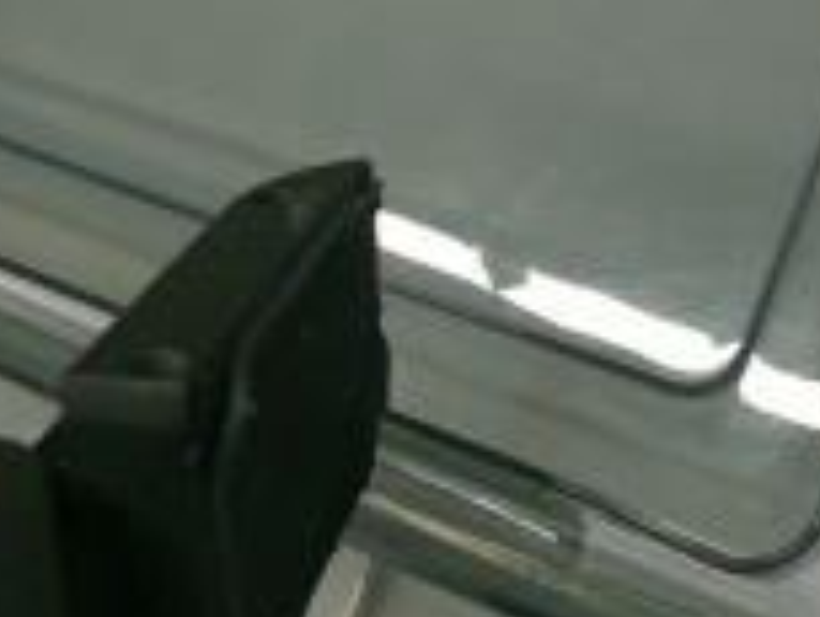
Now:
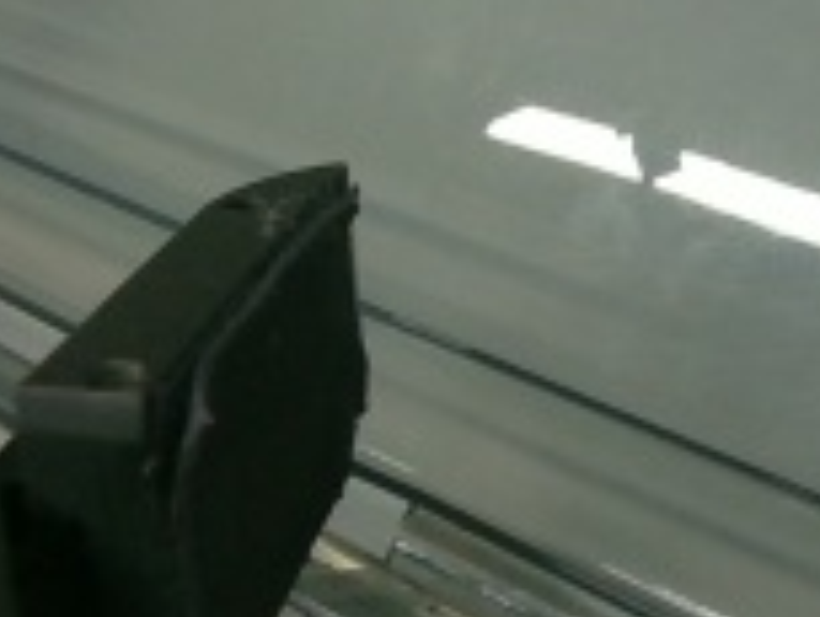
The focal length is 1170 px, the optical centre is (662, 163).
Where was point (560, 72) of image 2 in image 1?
[424, 11]
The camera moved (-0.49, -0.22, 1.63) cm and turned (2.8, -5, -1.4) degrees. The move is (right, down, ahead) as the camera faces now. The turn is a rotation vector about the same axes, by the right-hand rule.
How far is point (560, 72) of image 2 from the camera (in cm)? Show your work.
In image 1: (424, 11)
Lens distortion: small
Corrected for the turn = (424, 11) rotated by (-2.8, 5, 1.4) degrees = (533, 66)
Parallax in x = 533 − 560 = -27 px
Pixels from centre = 533 − 662 = -129 px
Depth = (focal length × move right − pixels from centre × move ahead) ÷ parallax = (1170 × (-0.49) − (-129) × 1.63) ÷ (-27) = (-573.3 − (-210.27)) ÷ (-27) = -363.03 ÷ (-27) = 13.4 cm
